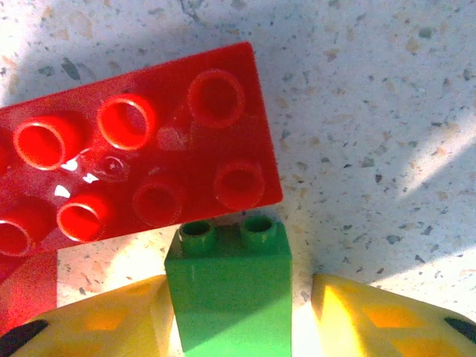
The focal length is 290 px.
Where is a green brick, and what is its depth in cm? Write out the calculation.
Pixel: (228, 273)
Edge pixels: (169, 286), (291, 286)
Span in the image = 291 - 169 = 122 px
Actual span: about 3.1 cm
Distance = focal length * actual span / span in the image = 290 * 3.1 / 122 = 7.4 cm
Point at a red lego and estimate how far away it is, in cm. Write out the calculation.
Pixel: (161, 145)
Edge pixels: (110, 78), (142, 230)
Span in the image = sqrt((142 - 110)^2 + (230 - 78)^2) = 155 px
Actual span: about 3.0 cm
Distance = focal length * actual span / span in the image = 290 * 3.0 / 155 = 5.6 cm
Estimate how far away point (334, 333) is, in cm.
7.5
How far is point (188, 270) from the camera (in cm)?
7.3
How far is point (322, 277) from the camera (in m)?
0.085
